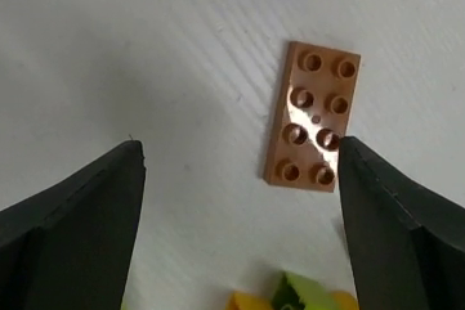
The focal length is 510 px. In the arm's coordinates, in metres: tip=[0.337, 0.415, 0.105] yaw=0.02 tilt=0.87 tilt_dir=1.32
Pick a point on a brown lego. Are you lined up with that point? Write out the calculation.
Brown lego: at (314, 99)
Going straight down, the gripper lands at: (197, 122)
Gap right in the picture ≈ 0.047 m
Gap up in the picture ≈ 0.008 m
Picture right, in the arm's axes = (cos(yaw), sin(yaw)) = (cos(0.02), sin(0.02)) = (1.000, 0.020)
Picture up, in the arm's axes = (-sin(yaw), cos(yaw)) = (-0.020, 1.000)
Move = gap right × picture right + gap up × picture up = 0.047 × (1.000, 0.020) + 0.008 × (-0.020, 1.000) = (0.047, 0.009) m
Target = tip + move = (0.337, 0.415) + (0.047, 0.009) = (0.384, 0.424) m
Distance to move = √(0.047² + 0.009²) = 0.048 m
Lined up (within 0.02 m)? 0.048 ≥ 0.02, so no
